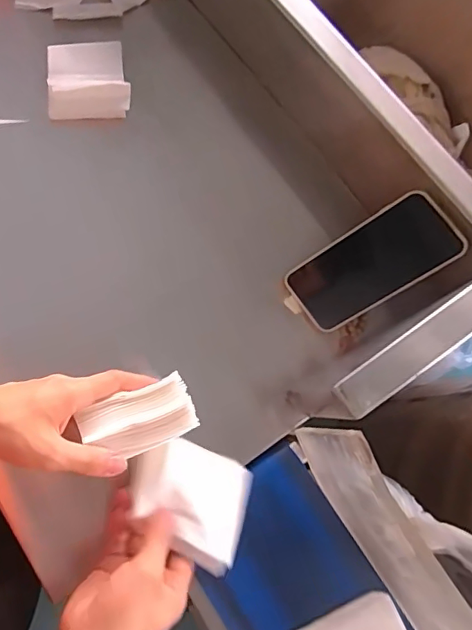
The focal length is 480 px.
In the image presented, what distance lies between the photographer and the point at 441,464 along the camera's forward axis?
947 mm

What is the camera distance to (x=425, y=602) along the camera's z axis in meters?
0.467

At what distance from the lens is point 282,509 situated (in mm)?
567

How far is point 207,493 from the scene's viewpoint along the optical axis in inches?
17.76

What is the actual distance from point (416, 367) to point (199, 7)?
489 millimetres

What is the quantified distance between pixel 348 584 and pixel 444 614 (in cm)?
8.3

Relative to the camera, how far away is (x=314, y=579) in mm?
516

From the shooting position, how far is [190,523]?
1.413 ft

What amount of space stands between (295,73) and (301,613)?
0.578 m

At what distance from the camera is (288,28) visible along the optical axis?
56.8 centimetres

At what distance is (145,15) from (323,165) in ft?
0.984

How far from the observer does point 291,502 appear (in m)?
0.570

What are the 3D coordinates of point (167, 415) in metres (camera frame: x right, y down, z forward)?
(-0.066, 0.080, 0.398)

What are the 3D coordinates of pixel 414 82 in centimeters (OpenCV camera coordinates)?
(29.6, -43.5, 96.2)

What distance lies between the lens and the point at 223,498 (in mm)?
454

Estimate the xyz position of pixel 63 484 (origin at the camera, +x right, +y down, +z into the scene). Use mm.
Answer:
(-212, 197, 539)
